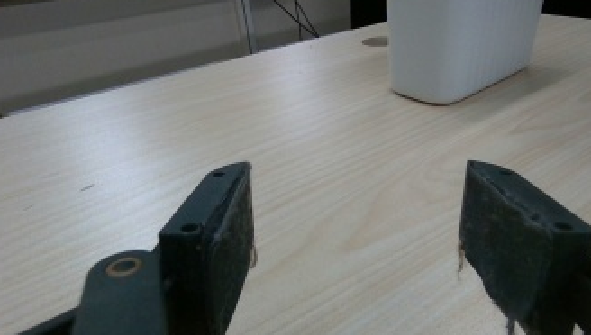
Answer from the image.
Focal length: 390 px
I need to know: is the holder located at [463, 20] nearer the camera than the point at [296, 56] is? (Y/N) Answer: Y
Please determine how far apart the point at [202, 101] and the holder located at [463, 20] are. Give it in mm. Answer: approx 234 mm
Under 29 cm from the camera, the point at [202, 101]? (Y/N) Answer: N
